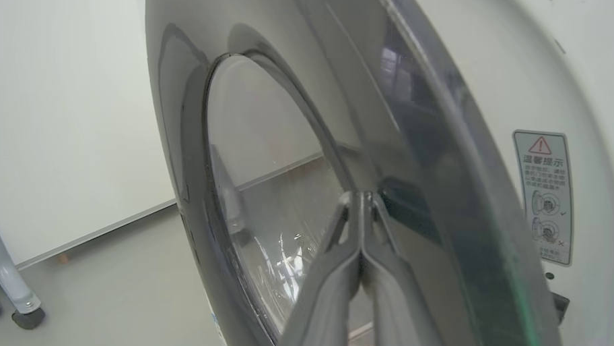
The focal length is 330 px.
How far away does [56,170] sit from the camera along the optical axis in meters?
0.884

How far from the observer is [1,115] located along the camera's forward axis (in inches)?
30.68

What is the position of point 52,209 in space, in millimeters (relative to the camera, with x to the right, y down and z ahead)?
(-642, 93, 898)

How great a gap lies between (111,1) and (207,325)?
79.8 cm

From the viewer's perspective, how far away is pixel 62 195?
90.5cm

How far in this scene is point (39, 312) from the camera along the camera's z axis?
771 mm

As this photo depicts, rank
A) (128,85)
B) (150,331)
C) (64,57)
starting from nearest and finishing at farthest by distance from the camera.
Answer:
1. (150,331)
2. (64,57)
3. (128,85)

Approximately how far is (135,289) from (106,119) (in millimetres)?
448

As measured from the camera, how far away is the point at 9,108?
78.6 centimetres

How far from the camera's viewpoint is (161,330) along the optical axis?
2.405 ft

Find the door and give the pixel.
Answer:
[294,29]

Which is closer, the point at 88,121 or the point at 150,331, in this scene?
the point at 150,331

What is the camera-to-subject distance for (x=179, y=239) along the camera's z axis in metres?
1.060

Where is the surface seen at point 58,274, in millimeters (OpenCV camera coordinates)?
(-672, 276, 944)

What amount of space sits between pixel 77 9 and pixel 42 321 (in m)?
0.711

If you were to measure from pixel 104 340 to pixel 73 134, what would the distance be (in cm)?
50.1

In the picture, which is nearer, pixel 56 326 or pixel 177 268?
pixel 56 326

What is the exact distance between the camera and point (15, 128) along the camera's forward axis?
803 millimetres
